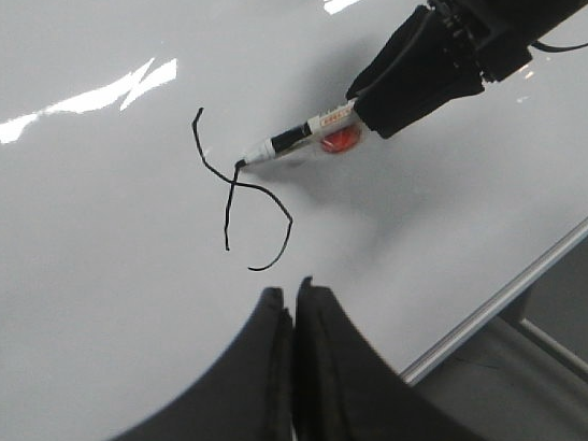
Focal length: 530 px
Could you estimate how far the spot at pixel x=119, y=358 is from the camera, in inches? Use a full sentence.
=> The depth of the spot at pixel x=119, y=358 is 13.0in.
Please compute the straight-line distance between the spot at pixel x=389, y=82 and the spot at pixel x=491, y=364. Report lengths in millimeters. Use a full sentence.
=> The estimated distance from the spot at pixel x=491, y=364 to the spot at pixel x=389, y=82 is 1184mm.
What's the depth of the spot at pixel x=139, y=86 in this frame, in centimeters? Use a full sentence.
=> In camera coordinates, the spot at pixel x=139, y=86 has a depth of 32.2cm.
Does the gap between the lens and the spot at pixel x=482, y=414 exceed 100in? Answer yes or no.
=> no
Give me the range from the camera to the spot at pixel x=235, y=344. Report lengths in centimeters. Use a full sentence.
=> From the viewpoint of this photo, the spot at pixel x=235, y=344 is 9.7cm away.
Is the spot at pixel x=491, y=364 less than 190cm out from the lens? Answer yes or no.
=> yes
